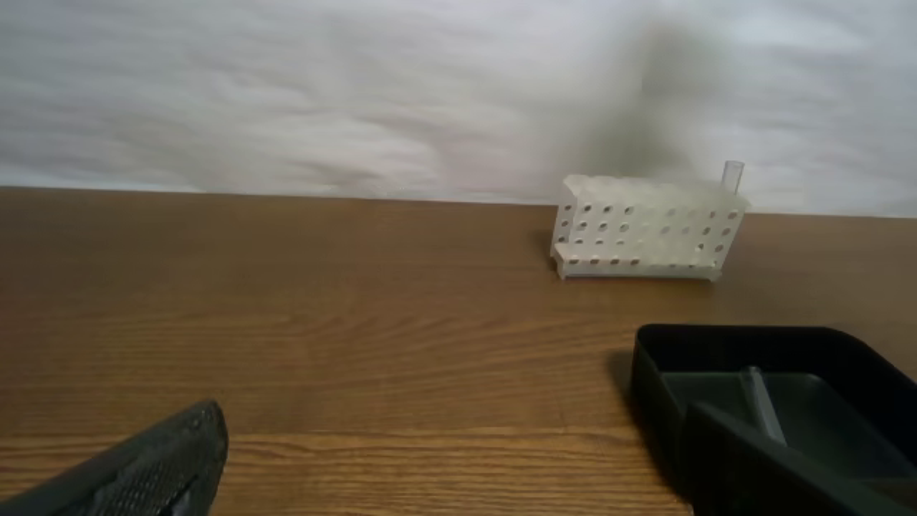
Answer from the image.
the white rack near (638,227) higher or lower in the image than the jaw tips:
Higher.
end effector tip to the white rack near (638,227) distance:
0.427 metres.
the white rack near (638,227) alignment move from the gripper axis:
0.169 metres to the right; 0.108 metres down.
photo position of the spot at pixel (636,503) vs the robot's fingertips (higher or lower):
Lower.
